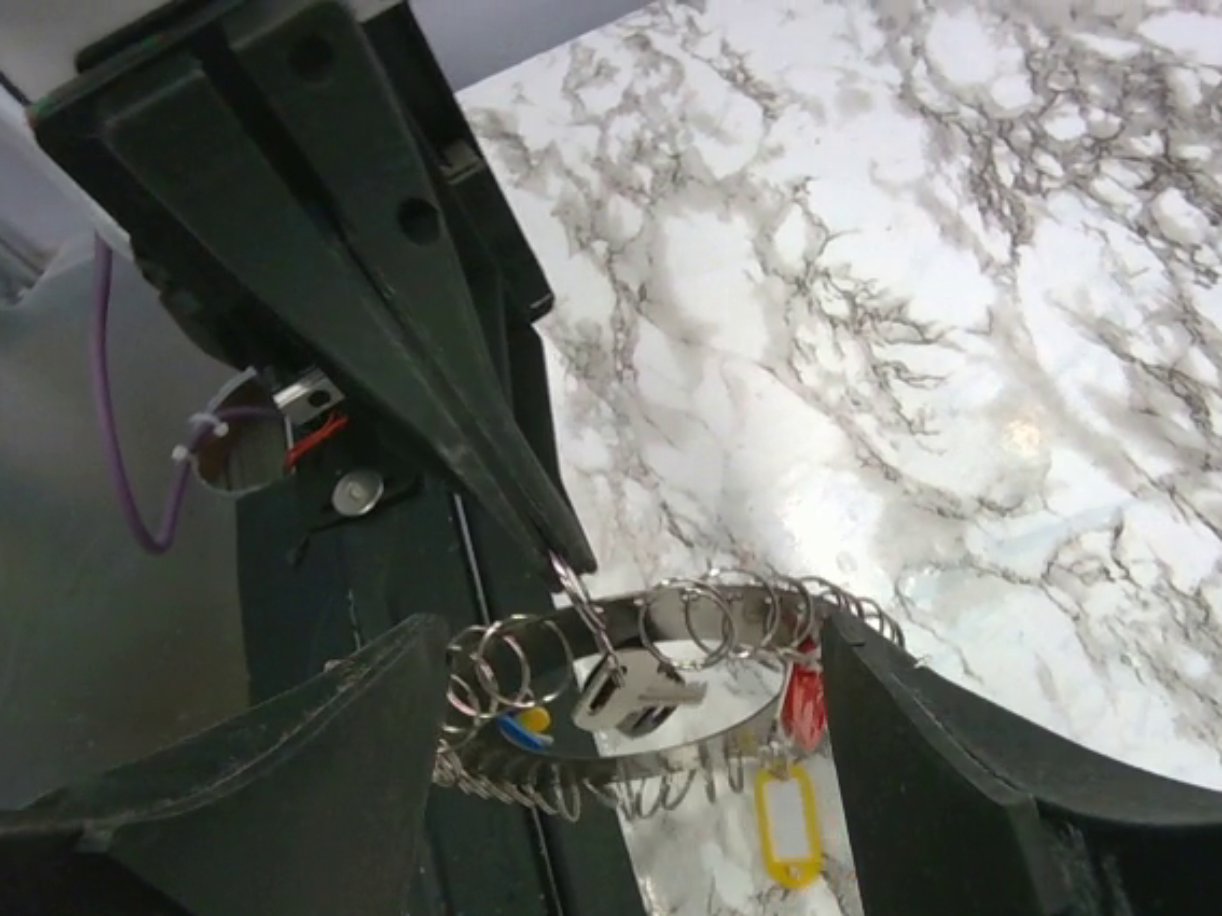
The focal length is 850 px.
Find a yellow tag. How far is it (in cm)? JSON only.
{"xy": [789, 824], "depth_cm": 33.4}
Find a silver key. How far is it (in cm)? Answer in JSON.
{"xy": [628, 695], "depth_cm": 20.0}
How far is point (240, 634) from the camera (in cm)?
44.2
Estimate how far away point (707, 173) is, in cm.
52.9
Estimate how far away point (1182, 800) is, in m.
0.066
